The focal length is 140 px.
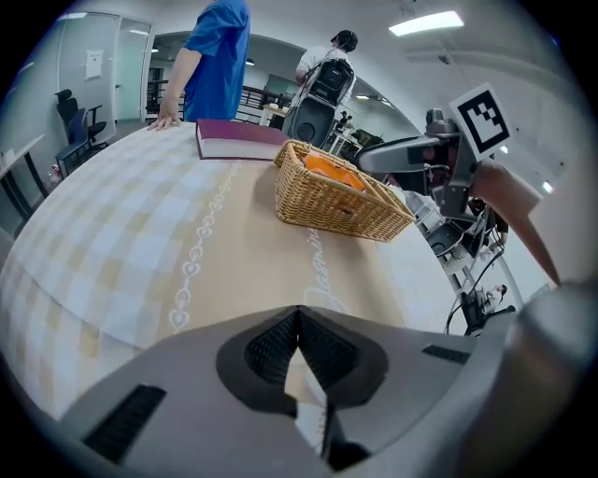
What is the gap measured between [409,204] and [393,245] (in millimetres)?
4869

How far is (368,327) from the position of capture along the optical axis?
67 millimetres

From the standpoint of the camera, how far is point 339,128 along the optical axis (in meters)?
2.989

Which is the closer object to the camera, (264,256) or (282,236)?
(264,256)

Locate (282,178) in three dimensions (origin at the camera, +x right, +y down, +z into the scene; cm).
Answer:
(-2.8, -10.1, 22.5)

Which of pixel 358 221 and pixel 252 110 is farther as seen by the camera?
pixel 252 110

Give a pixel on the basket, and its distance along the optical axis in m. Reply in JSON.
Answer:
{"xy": [341, 206], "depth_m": 0.215}

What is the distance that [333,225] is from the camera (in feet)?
0.810

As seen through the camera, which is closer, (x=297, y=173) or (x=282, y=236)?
(x=297, y=173)

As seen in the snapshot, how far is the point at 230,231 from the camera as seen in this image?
0.174 metres

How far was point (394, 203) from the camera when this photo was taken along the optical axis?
0.270m

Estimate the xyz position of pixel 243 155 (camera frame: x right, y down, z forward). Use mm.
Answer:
(-136, -204, 302)

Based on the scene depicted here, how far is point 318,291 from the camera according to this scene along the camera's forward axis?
170mm

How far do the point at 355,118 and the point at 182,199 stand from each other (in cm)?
728.5

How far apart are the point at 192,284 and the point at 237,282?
0.150 feet

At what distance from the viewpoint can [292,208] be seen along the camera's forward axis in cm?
20.8

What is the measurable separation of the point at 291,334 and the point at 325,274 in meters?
0.111

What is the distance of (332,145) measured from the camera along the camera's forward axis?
3100 millimetres
